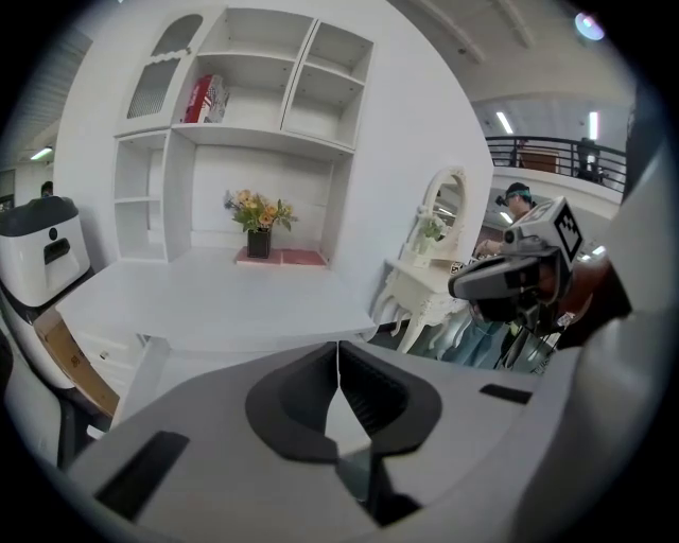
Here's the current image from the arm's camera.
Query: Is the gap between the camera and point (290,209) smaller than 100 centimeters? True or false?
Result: True.
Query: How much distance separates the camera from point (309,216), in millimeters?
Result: 817 millimeters.
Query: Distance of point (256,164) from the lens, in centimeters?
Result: 63.3 centimeters.
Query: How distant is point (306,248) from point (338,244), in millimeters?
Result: 264 millimeters.
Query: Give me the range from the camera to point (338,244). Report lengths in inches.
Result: 27.1 inches.
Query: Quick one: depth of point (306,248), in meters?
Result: 0.879 meters.
